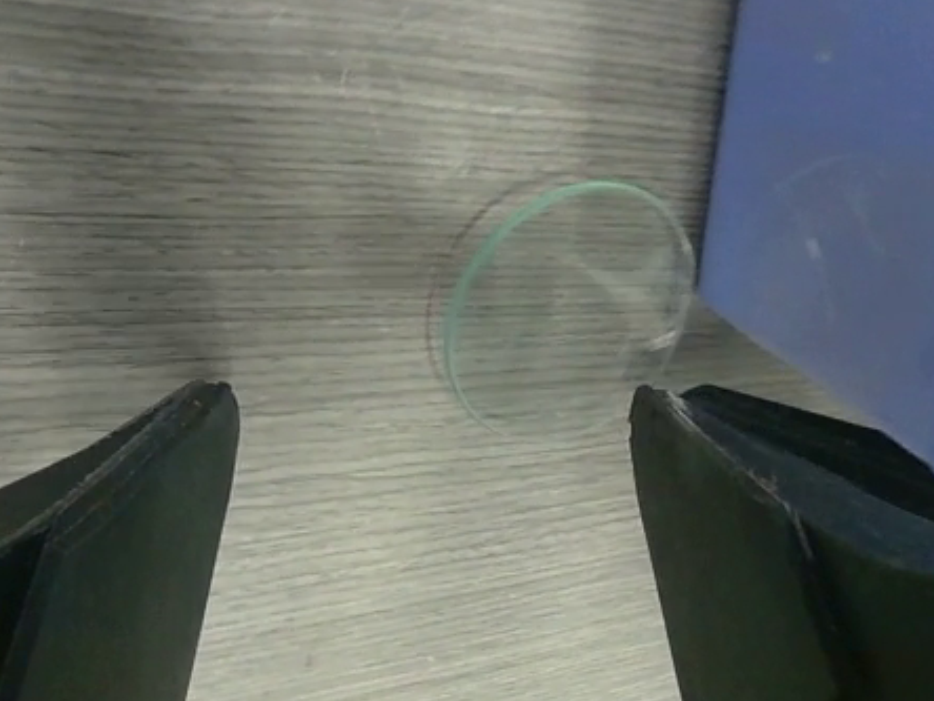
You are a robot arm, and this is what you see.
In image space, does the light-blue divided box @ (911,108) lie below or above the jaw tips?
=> above
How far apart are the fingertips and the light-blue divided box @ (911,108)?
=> 9.4 cm
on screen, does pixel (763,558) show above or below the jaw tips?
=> below
